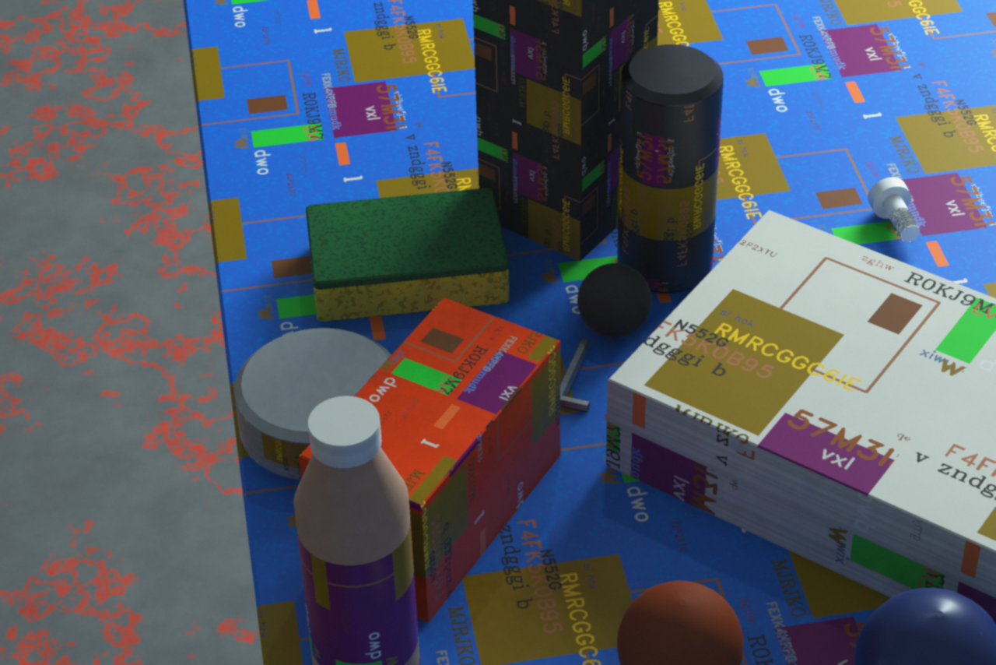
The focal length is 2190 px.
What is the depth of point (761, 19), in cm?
140.7
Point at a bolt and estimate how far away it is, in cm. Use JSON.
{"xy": [894, 206], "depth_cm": 123.5}
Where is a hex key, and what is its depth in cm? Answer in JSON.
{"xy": [570, 378], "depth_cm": 115.1}
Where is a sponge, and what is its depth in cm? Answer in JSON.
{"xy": [406, 254], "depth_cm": 119.1}
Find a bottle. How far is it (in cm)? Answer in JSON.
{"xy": [355, 542], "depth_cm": 93.0}
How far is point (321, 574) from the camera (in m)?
0.949
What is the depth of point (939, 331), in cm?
109.0
